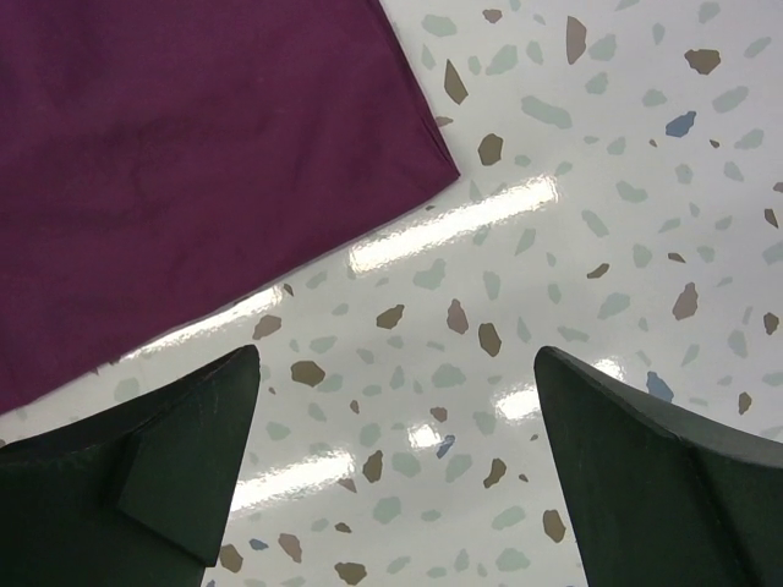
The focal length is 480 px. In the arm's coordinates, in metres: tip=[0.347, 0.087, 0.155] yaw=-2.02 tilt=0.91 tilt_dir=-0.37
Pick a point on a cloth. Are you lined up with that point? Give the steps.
Cloth: pixel (197, 146)
Going straight down, the gripper lands at: (422, 337)
Error right in the image ≈ -0.137 m
Error up in the image ≈ 0.117 m
Image right, in the arm's axes = (cos(yaw), sin(yaw)) = (cos(-2.02), sin(-2.02)) = (-0.434, -0.901)
Image up, in the arm's axes = (-sin(yaw), cos(yaw)) = (0.901, -0.434)
Move = error right · image right + error up · image up = -0.137 · (-0.434, -0.901) + 0.117 · (0.901, -0.434) = (0.165, 0.073) m
New position = tip + move = (0.347, 0.087) + (0.165, 0.073) = (0.512, 0.160) m
Length of the move = √(0.165² + 0.073²) = 0.180 m
Lined up (within 0.02 m)? 0.180 ≥ 0.02, so no
